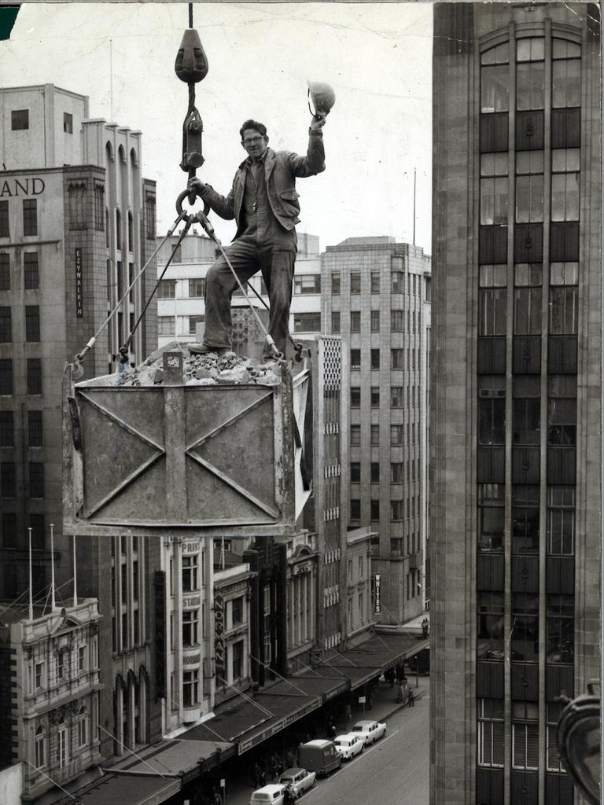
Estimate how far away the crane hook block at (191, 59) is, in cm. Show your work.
Opposite edges: (185, 30), (198, 82)
Actual size: about 37.7 cm
Size in pixels = sqrt((198 - 185)^2 + (82 - 30)^2) = 54 px
Focal length: about 1560 px
Distance = focal length * actual size / size in pixels = 1560 * 37.7 / 54 = 1089.1 cm
